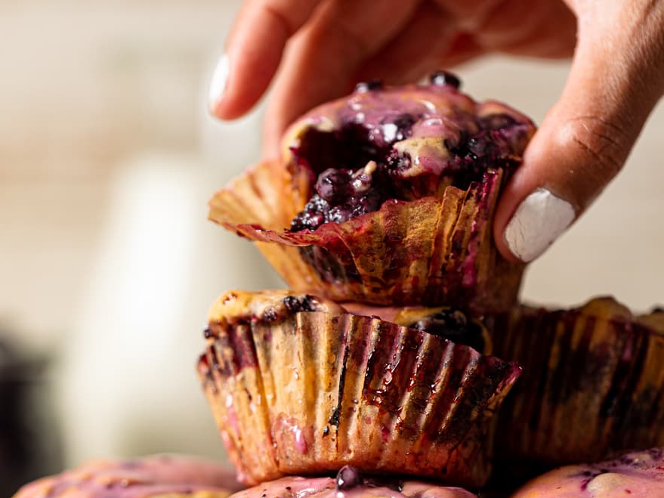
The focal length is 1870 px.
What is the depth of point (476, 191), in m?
0.419
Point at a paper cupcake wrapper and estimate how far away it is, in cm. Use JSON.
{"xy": [351, 399], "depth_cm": 41.9}
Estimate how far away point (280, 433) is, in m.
0.430
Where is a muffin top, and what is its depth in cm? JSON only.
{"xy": [310, 304], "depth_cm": 42.3}
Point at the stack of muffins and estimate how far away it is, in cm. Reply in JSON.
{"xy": [363, 382], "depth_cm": 41.8}
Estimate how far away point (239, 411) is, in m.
0.441
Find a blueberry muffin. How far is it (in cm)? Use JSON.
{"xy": [387, 197], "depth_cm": 42.2}
